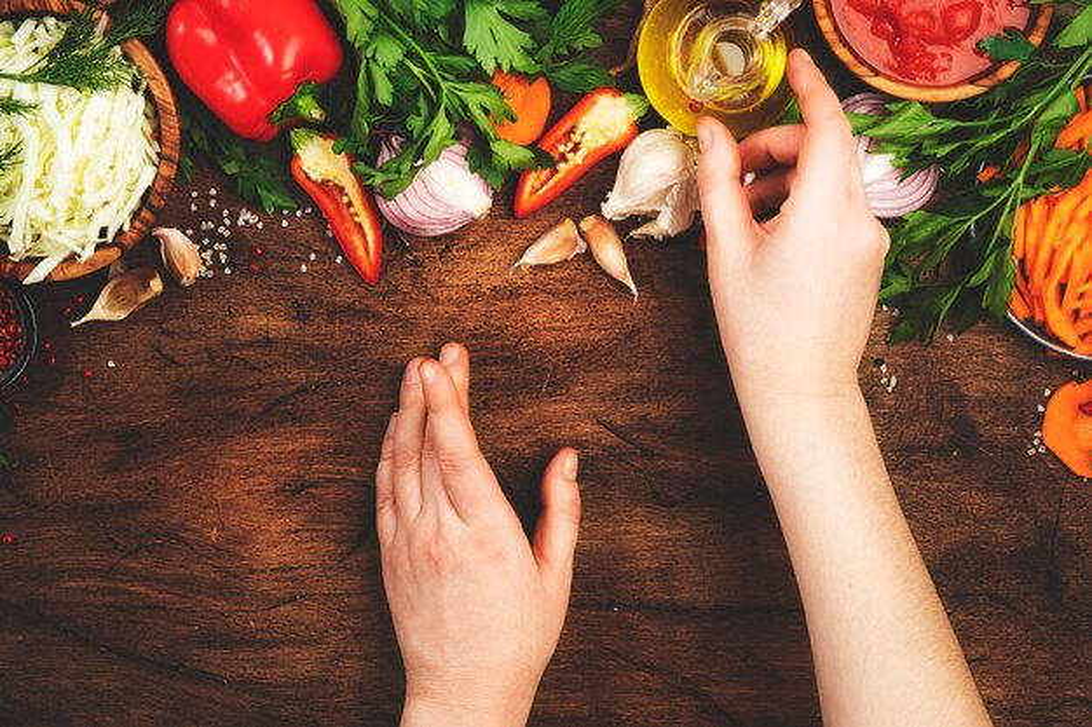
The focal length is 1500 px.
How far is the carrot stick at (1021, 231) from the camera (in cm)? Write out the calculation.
Edges: (1022, 205), (1018, 258)
Physical size ≈ 2.8 cm
Size in the image = √((1022 - 1018)² + (258 - 205)²) = 53 px
Depth = focal length × physical size / size in the image = 1500 × 2.8 / 53 = 79.2 cm
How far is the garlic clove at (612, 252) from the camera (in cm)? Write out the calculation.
Edges: (590, 214), (633, 300)
Physical size ≈ 5.2 cm
Size in the image = √((633 - 590)² + (300 - 214)²) = 96 px
Depth = focal length × physical size / size in the image = 1500 × 5.2 / 96 = 81.2 cm
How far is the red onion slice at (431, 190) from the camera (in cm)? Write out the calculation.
Edges: (375, 196), (493, 196)
Physical size ≈ 6.3 cm
Size in the image = 493 - 375 = 118 px
Depth = focal length × physical size / size in the image = 1500 × 6.3 / 118 = 80.1 cm
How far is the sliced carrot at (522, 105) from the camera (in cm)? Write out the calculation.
Edges: (522, 75), (522, 146)
Physical size ≈ 3.8 cm
Size in the image = 146 - 75 = 71 px
Depth = focal length × physical size / size in the image = 1500 × 3.8 / 71 = 80.3 cm
